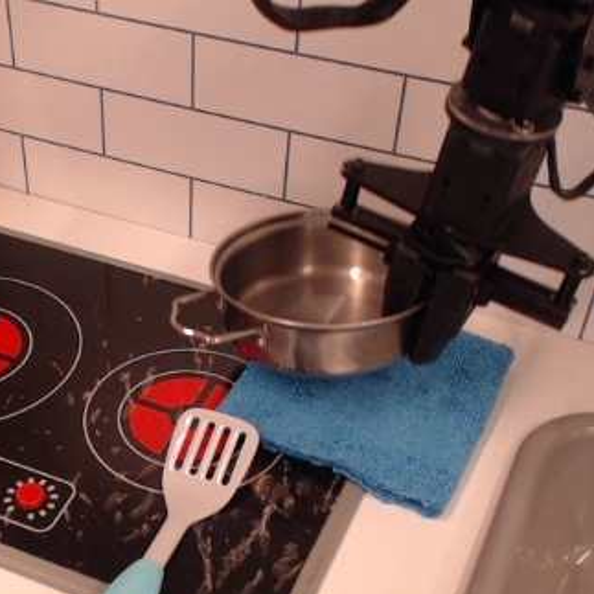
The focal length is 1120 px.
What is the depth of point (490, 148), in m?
0.39
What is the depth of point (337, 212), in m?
0.45
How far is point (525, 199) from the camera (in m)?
0.43
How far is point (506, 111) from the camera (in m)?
0.38
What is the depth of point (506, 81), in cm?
37.6
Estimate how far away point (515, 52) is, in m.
0.37
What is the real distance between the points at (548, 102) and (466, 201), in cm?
4.5
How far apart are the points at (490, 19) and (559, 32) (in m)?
0.02
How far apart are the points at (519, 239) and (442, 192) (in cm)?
3.4
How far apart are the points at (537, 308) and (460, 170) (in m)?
0.06
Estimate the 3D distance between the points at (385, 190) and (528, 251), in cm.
5.8
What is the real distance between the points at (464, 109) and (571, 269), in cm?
7.1
